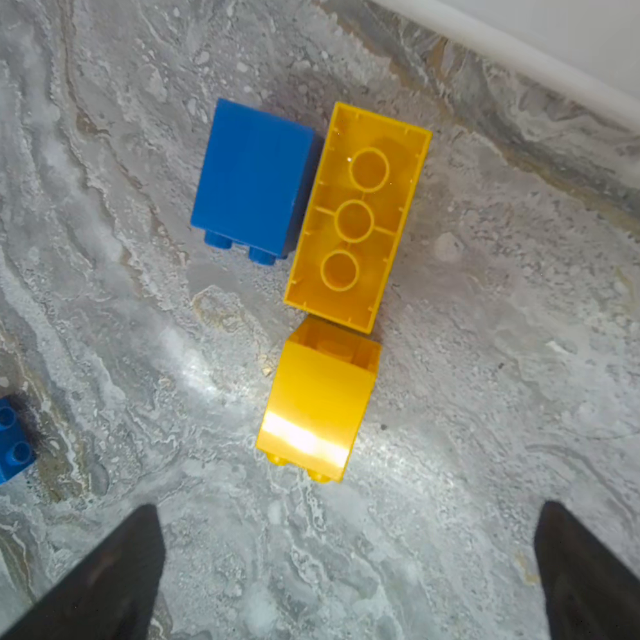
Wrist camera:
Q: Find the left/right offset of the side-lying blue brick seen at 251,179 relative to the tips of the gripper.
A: Probably 2.9 cm to the left.
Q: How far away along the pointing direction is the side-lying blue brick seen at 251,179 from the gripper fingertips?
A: It's 7.2 cm.
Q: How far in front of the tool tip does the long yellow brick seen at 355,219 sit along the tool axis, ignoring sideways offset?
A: Estimated 7.6 cm.
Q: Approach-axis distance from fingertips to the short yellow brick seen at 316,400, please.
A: 5.0 cm more.
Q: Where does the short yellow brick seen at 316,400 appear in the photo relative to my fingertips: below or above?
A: The short yellow brick seen at 316,400 appears above the fingertips in the photo.
